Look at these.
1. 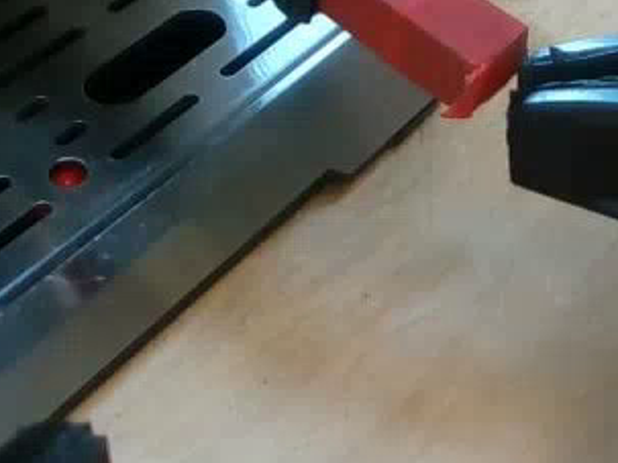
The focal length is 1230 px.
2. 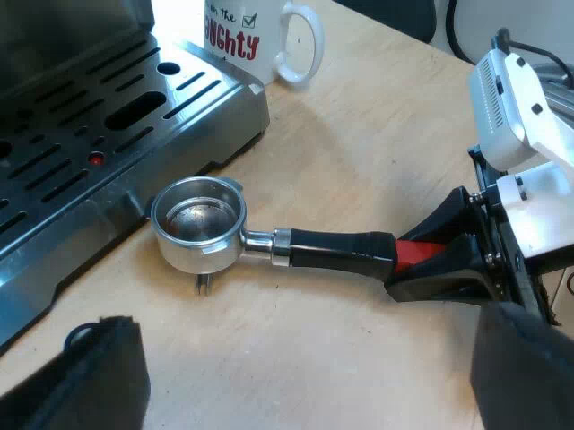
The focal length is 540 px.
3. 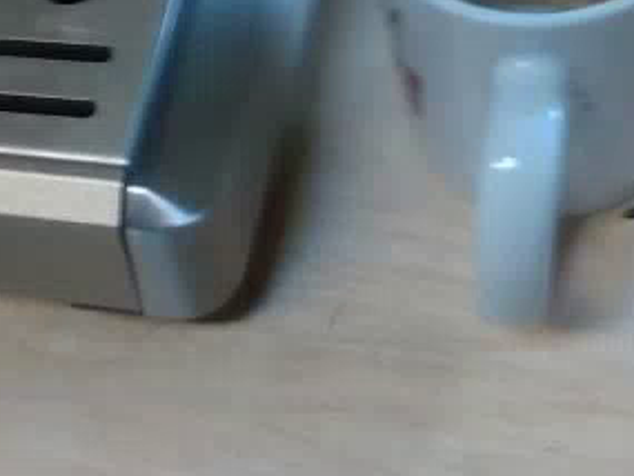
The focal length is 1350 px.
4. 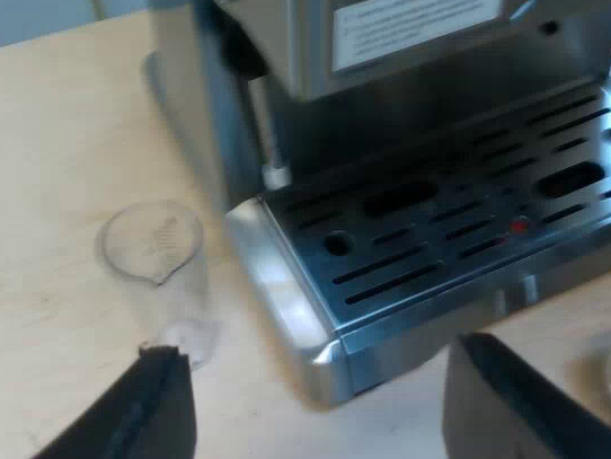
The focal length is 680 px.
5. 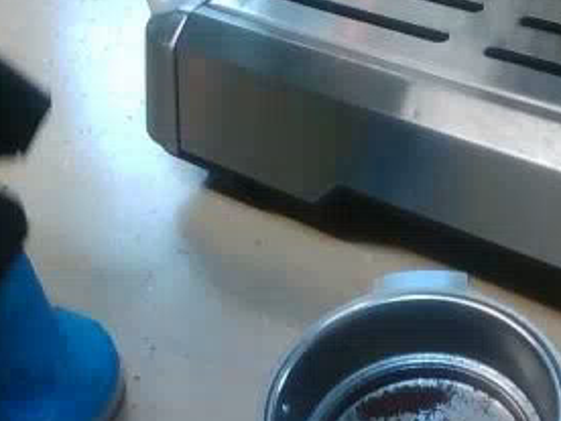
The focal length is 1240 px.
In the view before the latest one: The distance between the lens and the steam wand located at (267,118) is 384 millimetres.
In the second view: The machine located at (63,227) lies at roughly 334 millimetres from the camera.
